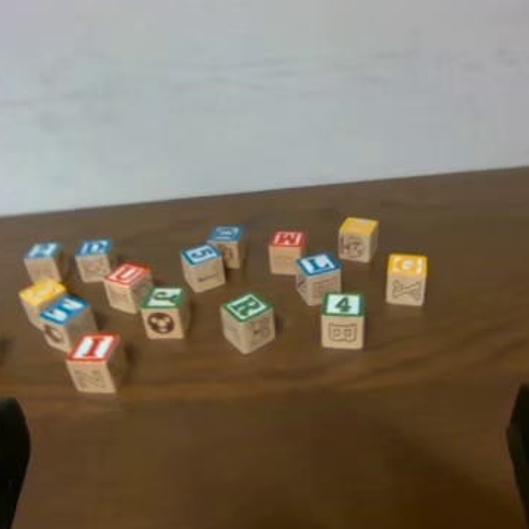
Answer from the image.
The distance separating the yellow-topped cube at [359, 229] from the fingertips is thirty-seven centimetres.
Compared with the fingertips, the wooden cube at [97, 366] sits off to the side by eleven centimetres left.
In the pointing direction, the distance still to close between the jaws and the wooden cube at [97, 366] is nineteen centimetres.
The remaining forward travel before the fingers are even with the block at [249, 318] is twenty-three centimetres.
